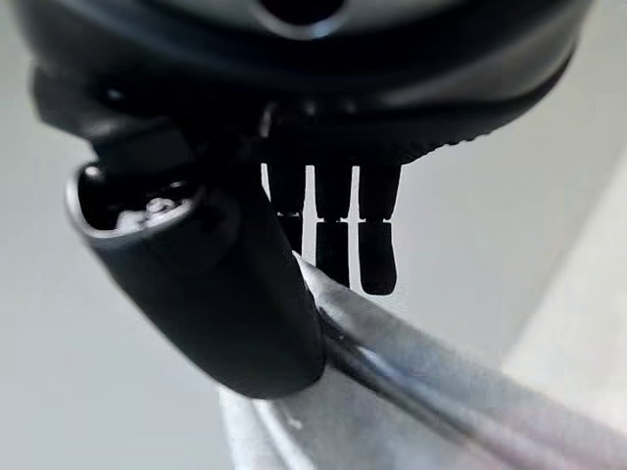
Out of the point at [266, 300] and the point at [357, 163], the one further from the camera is the point at [357, 163].
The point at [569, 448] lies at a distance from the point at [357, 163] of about 6 inches.
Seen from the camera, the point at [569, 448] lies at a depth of 5 inches.
